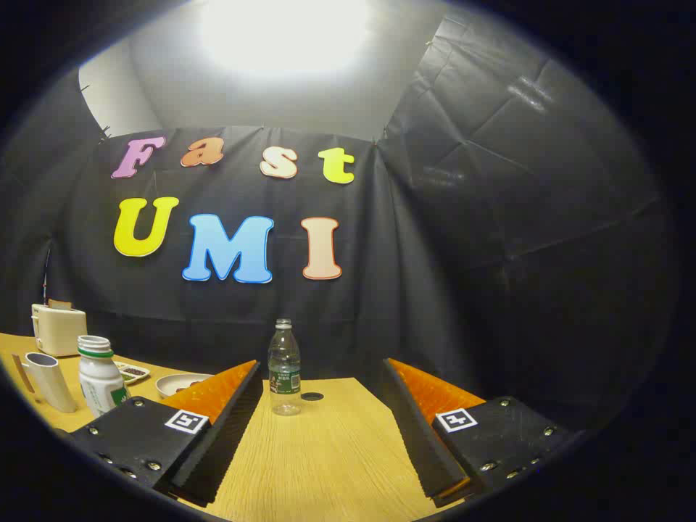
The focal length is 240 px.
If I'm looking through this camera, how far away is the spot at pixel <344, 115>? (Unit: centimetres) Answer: approx. 140 centimetres
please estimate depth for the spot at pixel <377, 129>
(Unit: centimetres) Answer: approx. 145 centimetres
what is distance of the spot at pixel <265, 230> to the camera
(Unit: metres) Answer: approx. 0.87 metres
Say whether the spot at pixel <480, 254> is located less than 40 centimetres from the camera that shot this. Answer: no
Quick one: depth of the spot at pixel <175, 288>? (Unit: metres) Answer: approx. 0.71 metres
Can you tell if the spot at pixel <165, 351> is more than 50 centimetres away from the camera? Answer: yes
